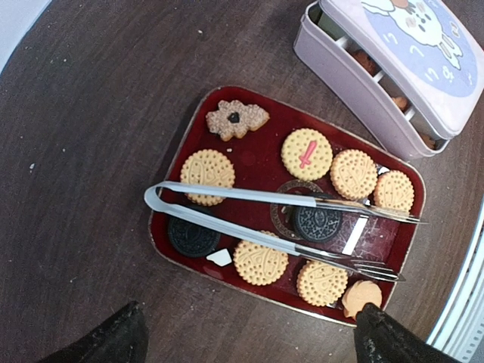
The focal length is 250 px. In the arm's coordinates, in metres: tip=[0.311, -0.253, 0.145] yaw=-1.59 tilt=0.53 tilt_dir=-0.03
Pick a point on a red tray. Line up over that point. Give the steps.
Red tray: pixel (386, 240)
Spot straight below the gripper: (250, 264)
Error right in the image ≈ 0.138 m
Error up in the image ≈ 0.016 m
Image right, in the arm's axes = (cos(yaw), sin(yaw)) = (cos(-1.59), sin(-1.59)) = (-0.019, -1.000)
Image up, in the arm's axes = (-sin(yaw), cos(yaw)) = (1.000, -0.019)
Move = error right * image right + error up * image up = 0.138 * (-0.019, -1.000) + 0.016 * (1.000, -0.019) = (0.013, -0.138) m
New position = tip + move = (0.311, -0.253) + (0.013, -0.138) = (0.324, -0.391) m
Length of the move = sqrt(0.013^2 + (-0.138)^2) = 0.139 m
Already lined up (within 0.02 m)? 0.139 >= 0.02, so no
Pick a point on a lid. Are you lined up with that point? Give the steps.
Lid: pixel (417, 41)
Spot straight below the gripper: (250, 264)
Error right in the image ≈ 0.159 m
Error up in the image ≈ 0.203 m
Image right, in the arm's axes = (cos(yaw), sin(yaw)) = (cos(-1.59), sin(-1.59)) = (-0.019, -1.000)
Image up, in the arm's axes = (-sin(yaw), cos(yaw)) = (1.000, -0.019)
Move = error right * image right + error up * image up = 0.159 * (-0.019, -1.000) + 0.203 * (1.000, -0.019) = (0.200, -0.163) m
New position = tip + move = (0.311, -0.253) + (0.200, -0.163) = (0.511, -0.416) m
Length of the move = sqrt(0.200^2 + (-0.163)^2) = 0.258 m
Lined up (within 0.02 m)? 0.258 >= 0.02, so no
